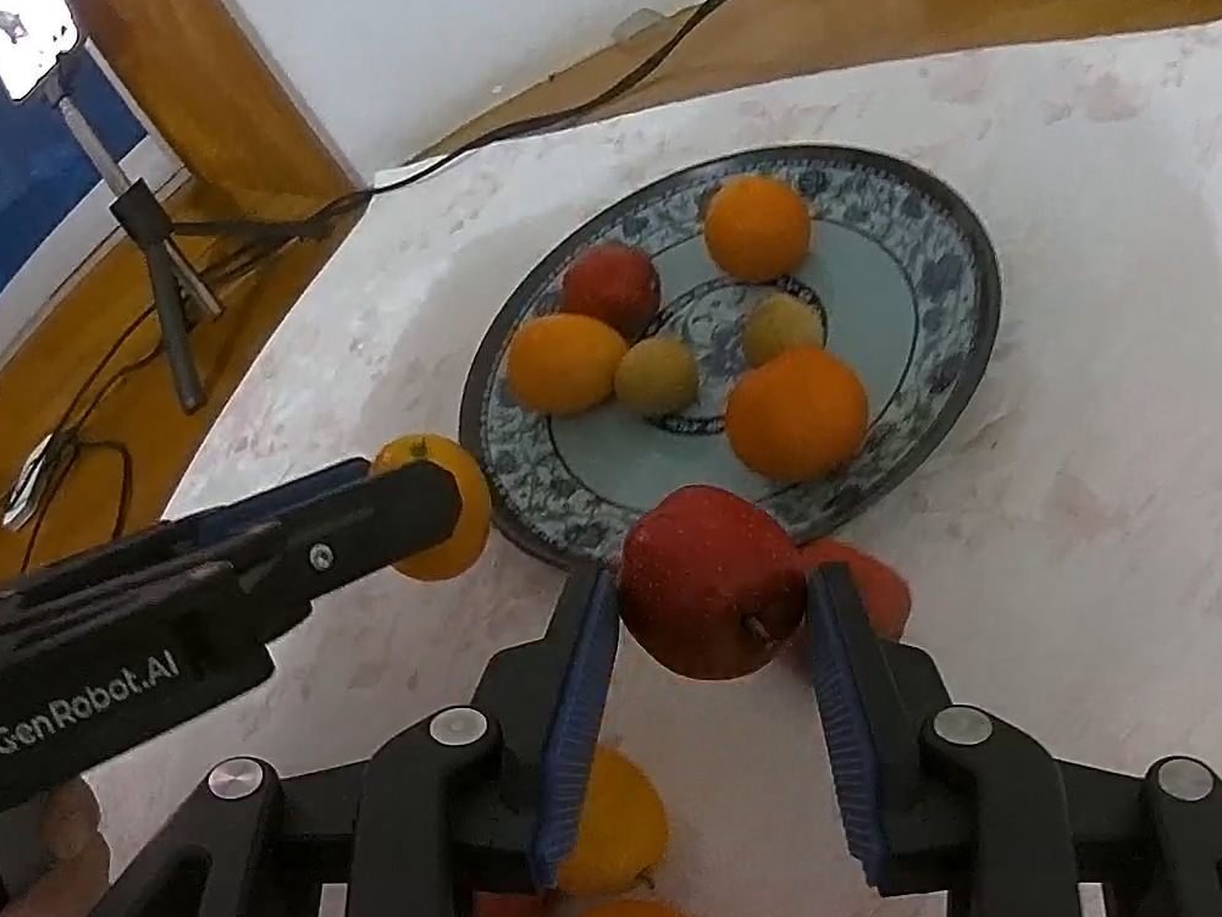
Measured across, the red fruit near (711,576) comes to 3.1 centimeters.
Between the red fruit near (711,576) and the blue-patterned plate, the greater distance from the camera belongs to the blue-patterned plate.
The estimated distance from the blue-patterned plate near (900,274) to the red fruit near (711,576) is 14.6 centimeters.
